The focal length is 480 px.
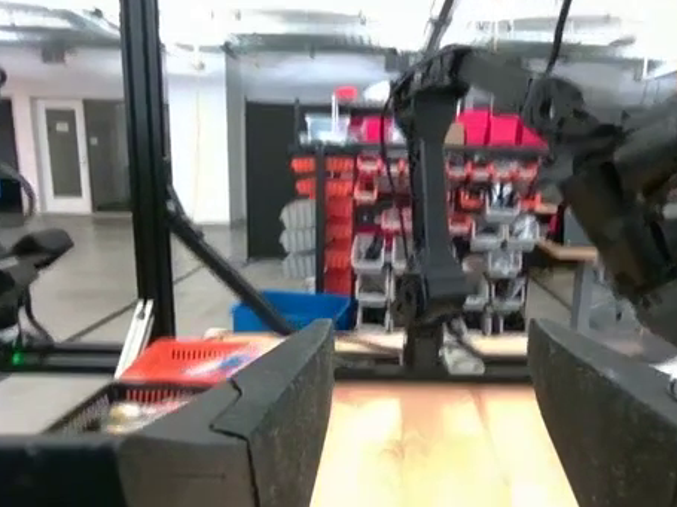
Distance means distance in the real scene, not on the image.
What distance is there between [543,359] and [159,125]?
0.61 metres

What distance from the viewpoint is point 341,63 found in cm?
504.7

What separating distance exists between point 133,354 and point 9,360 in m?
0.22

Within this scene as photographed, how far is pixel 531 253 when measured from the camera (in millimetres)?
2218

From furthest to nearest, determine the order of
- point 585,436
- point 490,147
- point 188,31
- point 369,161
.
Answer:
point 188,31 > point 369,161 > point 490,147 > point 585,436

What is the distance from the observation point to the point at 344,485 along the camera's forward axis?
1.463 ft

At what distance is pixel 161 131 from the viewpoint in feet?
2.04

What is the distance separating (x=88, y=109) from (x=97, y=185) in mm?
774

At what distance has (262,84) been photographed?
5139mm

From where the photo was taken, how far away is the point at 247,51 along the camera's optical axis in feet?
16.72

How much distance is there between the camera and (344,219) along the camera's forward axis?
8.448 ft

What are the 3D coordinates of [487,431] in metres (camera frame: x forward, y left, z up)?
(0.528, -0.170, -0.203)

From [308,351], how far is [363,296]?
228.1cm

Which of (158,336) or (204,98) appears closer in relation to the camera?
(158,336)

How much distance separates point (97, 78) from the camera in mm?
5098

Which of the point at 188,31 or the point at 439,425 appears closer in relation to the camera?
the point at 439,425

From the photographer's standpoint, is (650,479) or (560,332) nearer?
(650,479)

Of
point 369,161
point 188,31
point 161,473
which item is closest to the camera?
point 161,473

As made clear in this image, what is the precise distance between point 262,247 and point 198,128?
1473mm

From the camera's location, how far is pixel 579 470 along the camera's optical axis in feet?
0.26

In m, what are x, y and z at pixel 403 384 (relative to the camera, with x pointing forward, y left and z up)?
(0.650, -0.091, -0.179)

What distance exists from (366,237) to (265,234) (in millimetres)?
2768

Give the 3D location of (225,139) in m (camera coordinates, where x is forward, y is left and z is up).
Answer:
(5.267, 1.193, 1.230)
